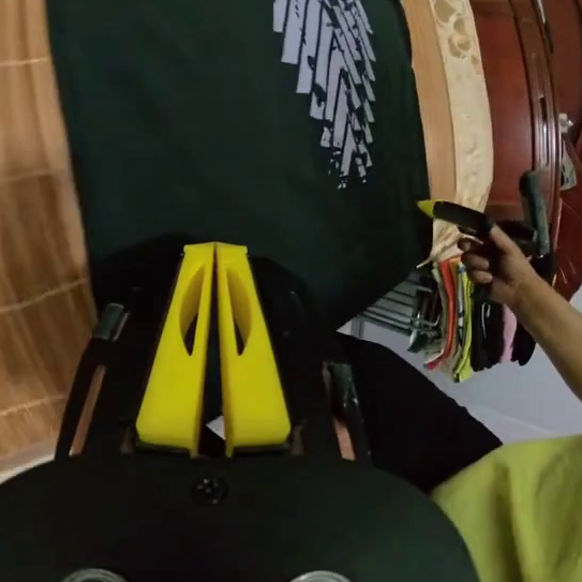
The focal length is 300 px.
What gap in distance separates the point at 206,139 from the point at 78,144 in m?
0.090

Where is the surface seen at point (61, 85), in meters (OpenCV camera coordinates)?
(-0.120, -0.114, 0.108)

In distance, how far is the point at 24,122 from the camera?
0.328ft

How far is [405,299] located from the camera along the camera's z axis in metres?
1.028

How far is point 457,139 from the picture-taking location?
68.9 cm

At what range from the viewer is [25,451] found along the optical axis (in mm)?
140

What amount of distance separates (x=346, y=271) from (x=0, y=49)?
0.377m

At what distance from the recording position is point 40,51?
0.091m

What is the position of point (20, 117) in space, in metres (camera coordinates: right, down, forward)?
(-0.137, -0.091, 0.098)

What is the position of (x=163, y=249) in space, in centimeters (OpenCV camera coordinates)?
(-8.3, -2.7, 18.6)

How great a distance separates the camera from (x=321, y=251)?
0.320 m

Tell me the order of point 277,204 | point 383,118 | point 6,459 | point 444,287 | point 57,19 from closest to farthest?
point 57,19 < point 6,459 < point 277,204 < point 383,118 < point 444,287

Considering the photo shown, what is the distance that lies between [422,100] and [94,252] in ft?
2.057

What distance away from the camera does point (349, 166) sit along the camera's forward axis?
330mm

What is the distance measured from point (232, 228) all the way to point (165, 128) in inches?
3.56

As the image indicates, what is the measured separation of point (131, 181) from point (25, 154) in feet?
0.218

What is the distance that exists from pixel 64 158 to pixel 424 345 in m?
1.084

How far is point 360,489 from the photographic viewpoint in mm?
55

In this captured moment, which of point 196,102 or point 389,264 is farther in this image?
point 389,264

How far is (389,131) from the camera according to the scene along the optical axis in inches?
15.45

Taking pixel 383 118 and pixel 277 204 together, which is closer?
pixel 277 204

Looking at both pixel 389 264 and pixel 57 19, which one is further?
pixel 389 264

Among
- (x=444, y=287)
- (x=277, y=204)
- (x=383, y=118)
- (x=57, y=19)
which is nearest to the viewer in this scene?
(x=57, y=19)
